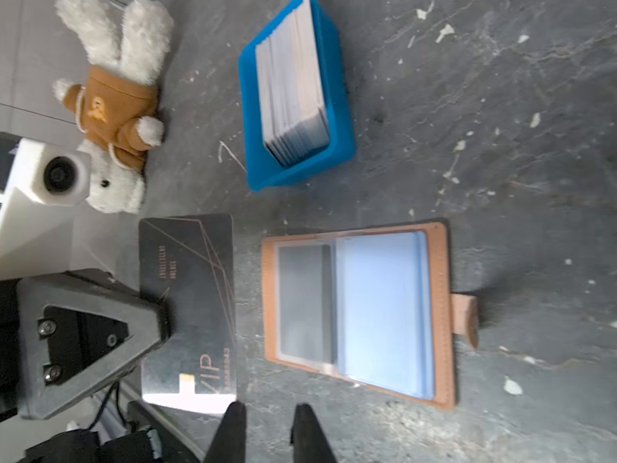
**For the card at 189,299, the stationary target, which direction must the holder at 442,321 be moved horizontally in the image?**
Left.

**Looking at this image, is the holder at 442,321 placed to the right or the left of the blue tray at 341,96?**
Right.

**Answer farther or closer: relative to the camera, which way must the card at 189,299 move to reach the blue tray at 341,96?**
Farther.

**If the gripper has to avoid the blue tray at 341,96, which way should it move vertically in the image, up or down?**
Down.

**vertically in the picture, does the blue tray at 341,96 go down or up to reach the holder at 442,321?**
Down.

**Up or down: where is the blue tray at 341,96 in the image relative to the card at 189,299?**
Up.

